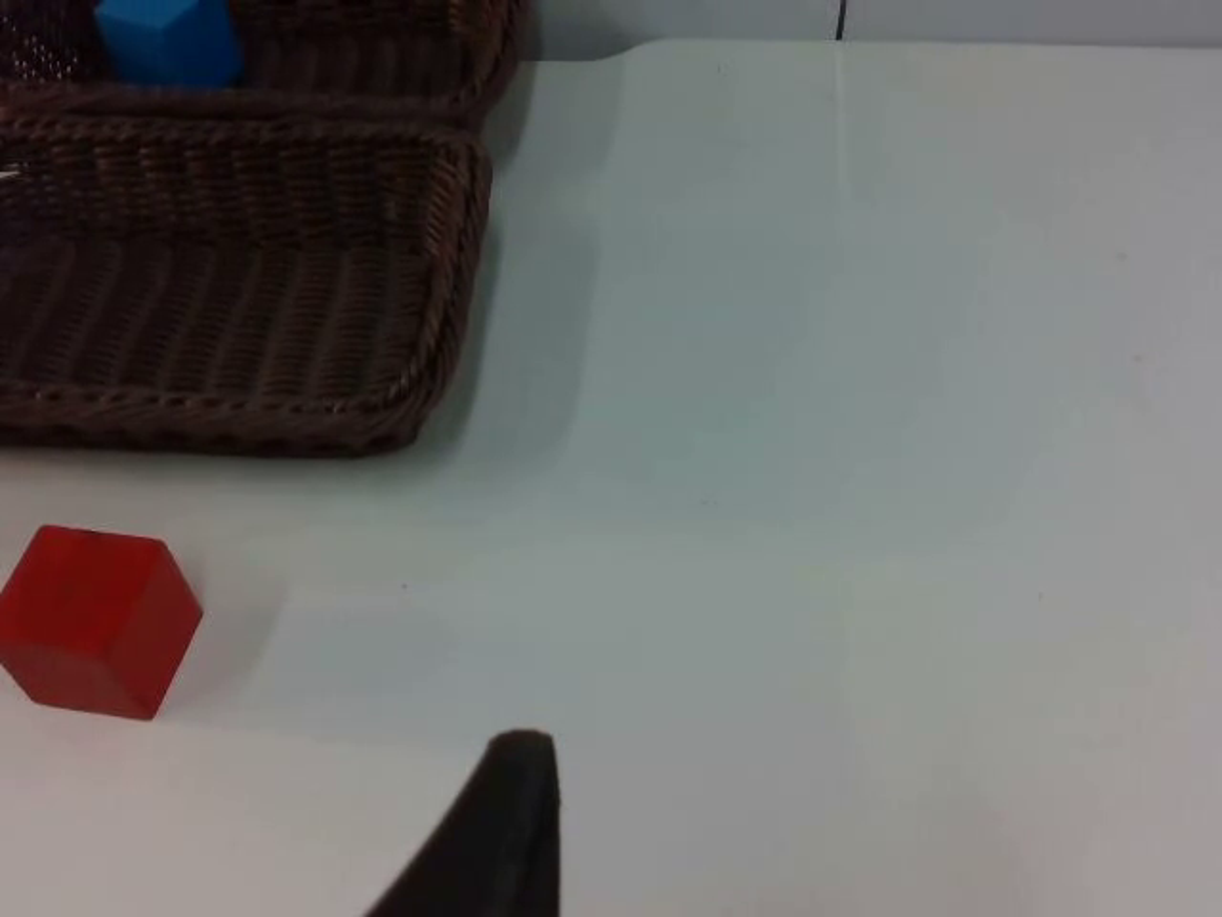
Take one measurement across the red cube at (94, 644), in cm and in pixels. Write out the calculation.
True span ≈ 6.6 cm
Edge pixels: (85, 712), (111, 534)
Span in the image = √((111 − 85)² + (712 − 534)²) = 180 px
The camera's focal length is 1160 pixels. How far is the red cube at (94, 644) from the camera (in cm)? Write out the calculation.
Distance from the camera = focal length × true span / span in the image = 1160 × 6.6 / 180 = 42.5 cm
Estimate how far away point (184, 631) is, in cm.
44.7
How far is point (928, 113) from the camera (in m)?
0.664
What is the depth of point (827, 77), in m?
0.690
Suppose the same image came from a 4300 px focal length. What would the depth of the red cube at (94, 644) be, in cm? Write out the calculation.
Distance from the camera = focal length × true span / span in the image = 4300 × 6.6 / 180 = 157.7 cm
